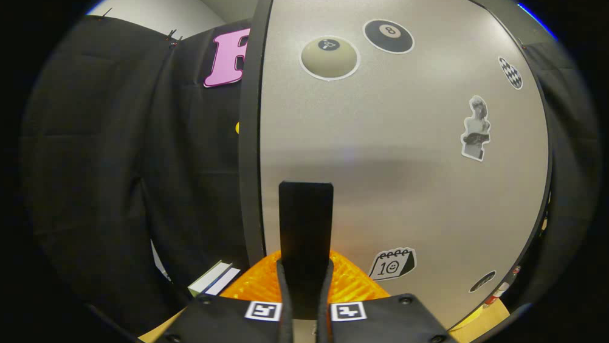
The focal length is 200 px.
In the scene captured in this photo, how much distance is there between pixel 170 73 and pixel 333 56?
3.177ft

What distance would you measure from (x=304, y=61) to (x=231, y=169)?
578 millimetres

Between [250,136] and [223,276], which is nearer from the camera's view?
[250,136]

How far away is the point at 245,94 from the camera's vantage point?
0.140 metres

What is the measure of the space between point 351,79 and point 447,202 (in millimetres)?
134

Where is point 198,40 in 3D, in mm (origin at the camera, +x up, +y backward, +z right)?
(724, -650, -522)

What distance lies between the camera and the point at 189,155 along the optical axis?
0.672 metres

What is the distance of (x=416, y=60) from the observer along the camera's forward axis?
0.118 m

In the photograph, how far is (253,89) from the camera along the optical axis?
0.138 m

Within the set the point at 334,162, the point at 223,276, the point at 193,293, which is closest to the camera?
the point at 334,162

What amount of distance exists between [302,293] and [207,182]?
2.177ft

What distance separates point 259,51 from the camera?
13.4 centimetres

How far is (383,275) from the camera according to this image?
0.483 ft

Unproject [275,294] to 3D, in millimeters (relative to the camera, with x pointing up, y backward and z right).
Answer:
(-66, -76, -14)

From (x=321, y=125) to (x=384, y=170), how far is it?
58 millimetres

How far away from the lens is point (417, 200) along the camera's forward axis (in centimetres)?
13.3

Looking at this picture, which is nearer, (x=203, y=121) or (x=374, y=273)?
(x=374, y=273)

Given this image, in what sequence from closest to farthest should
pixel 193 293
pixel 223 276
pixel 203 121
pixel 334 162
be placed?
pixel 334 162 → pixel 193 293 → pixel 223 276 → pixel 203 121

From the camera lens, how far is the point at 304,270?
0.106m

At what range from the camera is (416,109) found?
0.125m

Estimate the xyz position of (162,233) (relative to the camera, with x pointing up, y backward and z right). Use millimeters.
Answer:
(-326, -706, -657)

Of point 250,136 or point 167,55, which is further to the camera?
point 167,55
